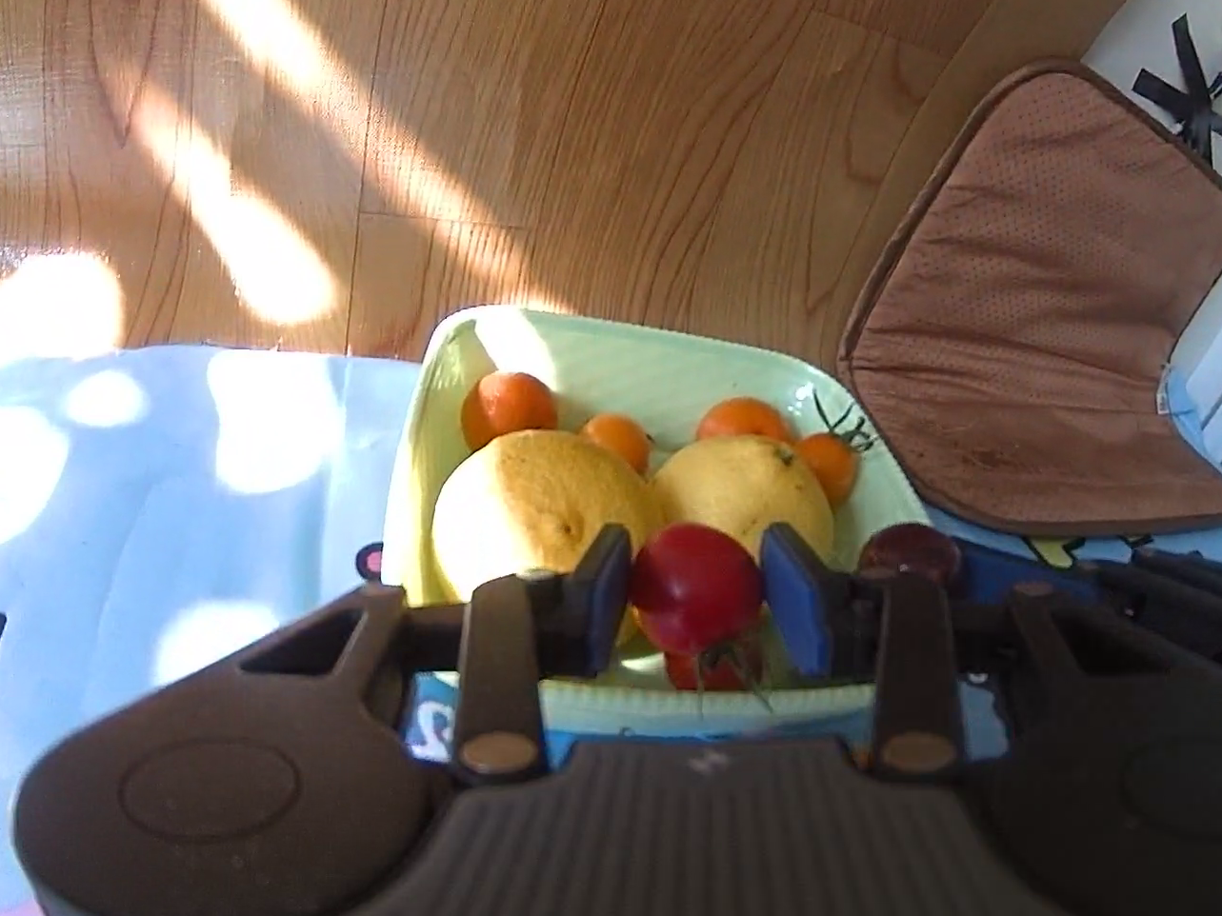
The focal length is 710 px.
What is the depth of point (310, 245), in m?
0.303
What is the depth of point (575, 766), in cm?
5.6
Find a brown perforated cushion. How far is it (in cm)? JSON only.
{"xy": [1016, 326], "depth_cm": 46.0}
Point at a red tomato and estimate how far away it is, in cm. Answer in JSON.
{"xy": [693, 587], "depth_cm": 14.0}
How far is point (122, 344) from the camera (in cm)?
24.4
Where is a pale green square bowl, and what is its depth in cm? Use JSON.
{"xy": [656, 377], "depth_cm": 30.0}
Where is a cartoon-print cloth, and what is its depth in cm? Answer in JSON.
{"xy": [138, 510], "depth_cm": 18.5}
